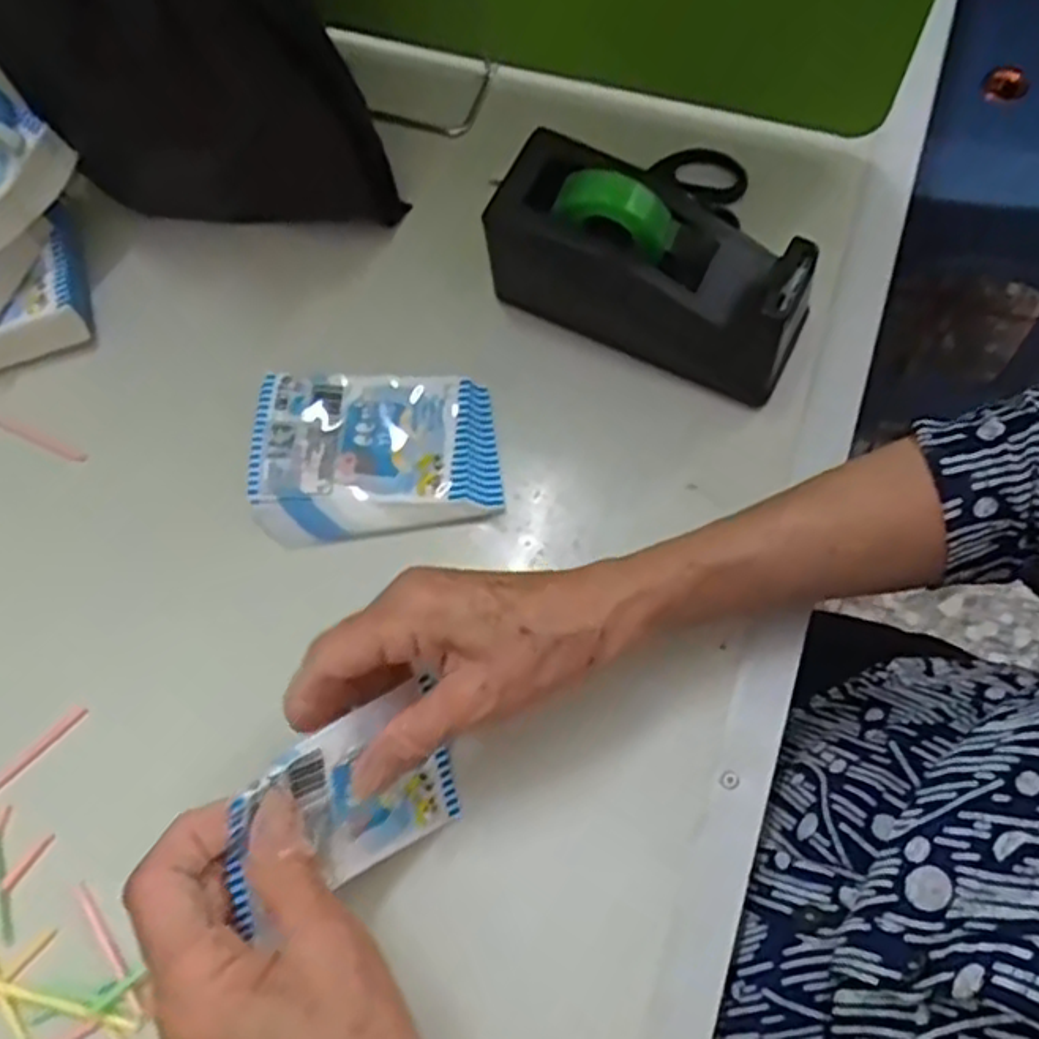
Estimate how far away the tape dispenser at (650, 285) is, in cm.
41.8
